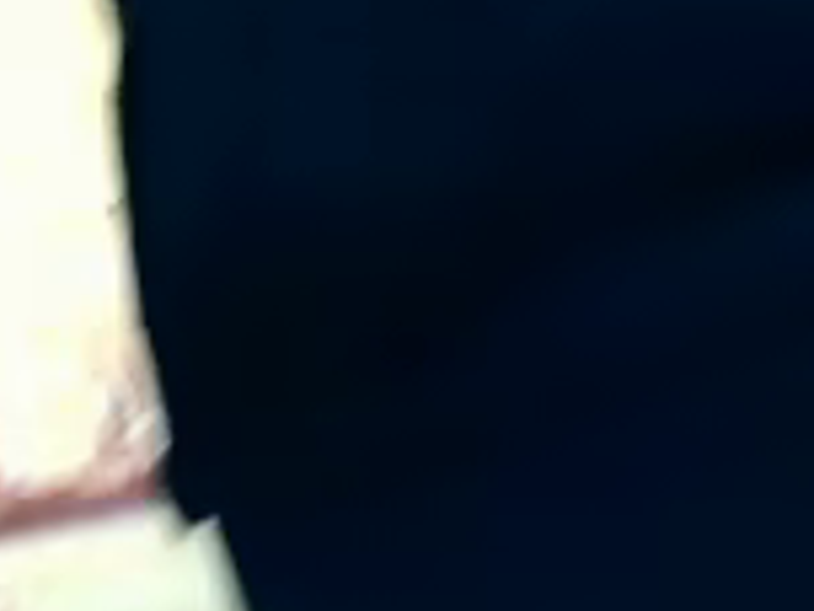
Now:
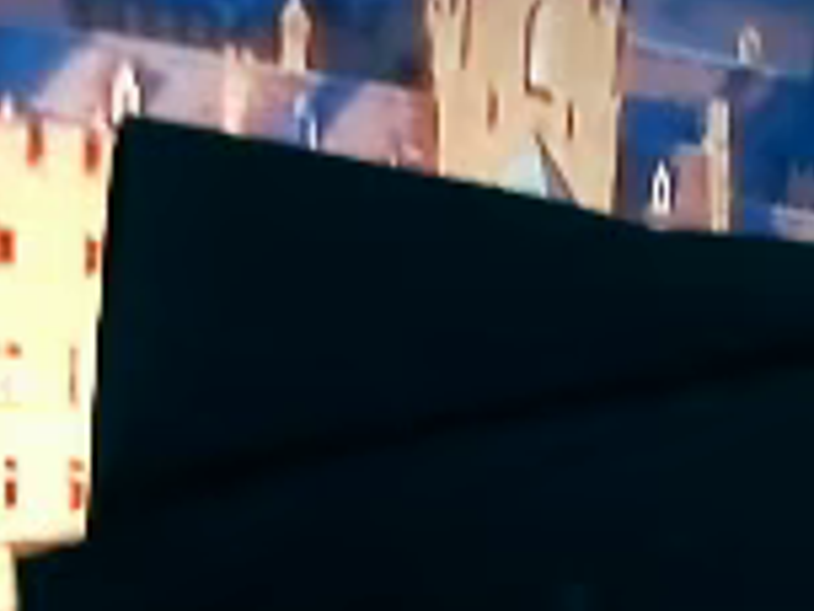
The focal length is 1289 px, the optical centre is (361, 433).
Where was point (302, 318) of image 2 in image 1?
out of view
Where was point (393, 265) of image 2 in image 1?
out of view
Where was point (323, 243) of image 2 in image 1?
out of view
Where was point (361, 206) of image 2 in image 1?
out of view
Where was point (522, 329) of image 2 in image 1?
out of view
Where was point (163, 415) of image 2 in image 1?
out of view
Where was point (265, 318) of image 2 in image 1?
out of view
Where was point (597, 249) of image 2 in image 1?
out of view
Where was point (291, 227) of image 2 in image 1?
out of view
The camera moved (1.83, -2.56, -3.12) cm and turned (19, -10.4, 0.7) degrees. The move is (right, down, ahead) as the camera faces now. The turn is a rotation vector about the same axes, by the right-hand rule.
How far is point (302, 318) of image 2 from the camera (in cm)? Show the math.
In image 1: out of view, so can't triangulate
Depth ≈ 27.9 cm
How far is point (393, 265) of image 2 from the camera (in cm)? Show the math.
In image 1: out of view, so can't triangulate
Depth ≈ 28.7 cm
